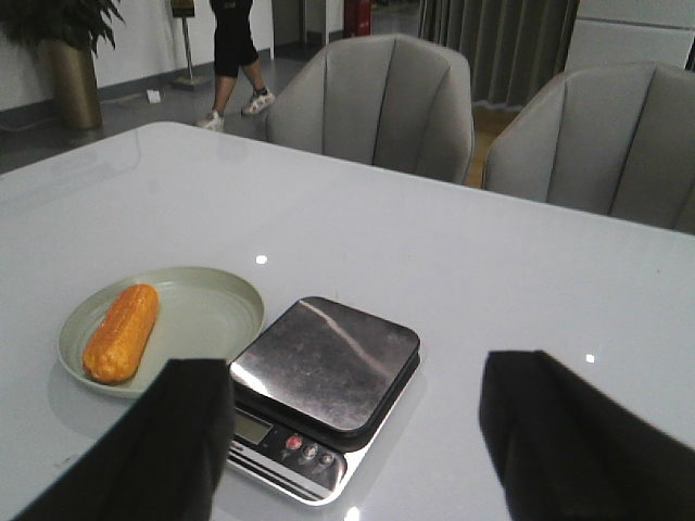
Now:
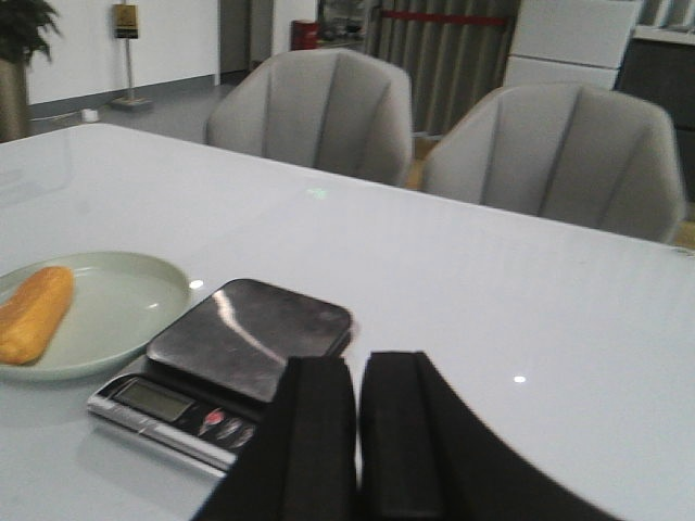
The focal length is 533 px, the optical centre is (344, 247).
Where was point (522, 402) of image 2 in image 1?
hidden
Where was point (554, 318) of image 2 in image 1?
[624, 333]
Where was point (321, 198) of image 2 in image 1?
[383, 198]
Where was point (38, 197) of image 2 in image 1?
[118, 205]
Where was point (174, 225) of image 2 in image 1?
[243, 232]
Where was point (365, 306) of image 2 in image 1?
[430, 324]
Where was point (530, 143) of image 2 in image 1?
[599, 131]
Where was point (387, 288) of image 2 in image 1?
[450, 299]
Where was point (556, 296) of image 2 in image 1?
[626, 308]
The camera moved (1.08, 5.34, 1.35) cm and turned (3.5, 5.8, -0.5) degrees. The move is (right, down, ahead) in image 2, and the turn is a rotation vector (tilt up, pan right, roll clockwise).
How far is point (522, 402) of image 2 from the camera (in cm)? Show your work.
Match in image 1: hidden, so can't triangulate
Estimated depth ≈ 46.4 cm
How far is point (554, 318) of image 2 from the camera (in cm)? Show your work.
Match in image 1: (624, 333)
Lens distortion: small
With the camera's turn undone = (624, 333) rotated by (-3.5, -5.8, 0.5) degrees = (560, 364)
Disparity in y = 364 − 318 = 46 px
Pixels from centre = 364 − 247 = 117 px
Depth = (focal length × move down − pixels from centre × move ahead) ÷ disparity = (533 × 5.34 − 117 × 1.35) ÷ 46 = (2846.22 − 157.95) ÷ 46 = 2688.27 ÷ 46 = 58.4 cm
